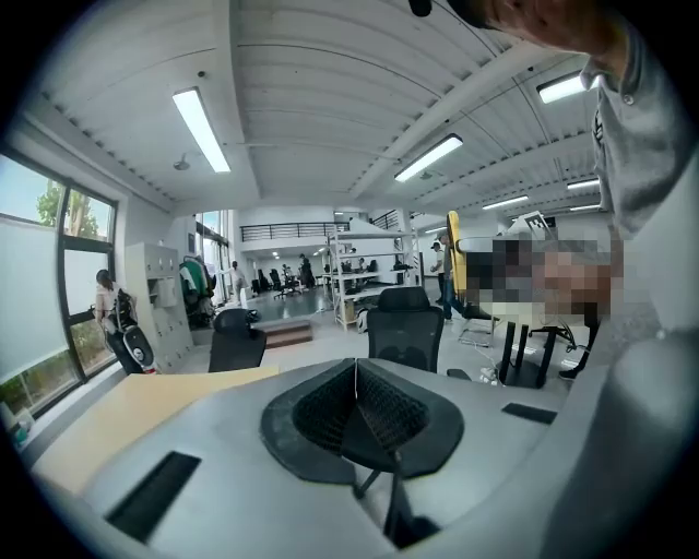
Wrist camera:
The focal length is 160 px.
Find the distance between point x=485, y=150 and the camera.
179.7 centimetres

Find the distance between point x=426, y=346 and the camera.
94.2 centimetres

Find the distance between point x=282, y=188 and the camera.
285.5 centimetres

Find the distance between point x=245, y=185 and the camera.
236.2 centimetres

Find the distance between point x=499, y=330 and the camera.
209.2 centimetres

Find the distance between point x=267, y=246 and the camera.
504.0 centimetres

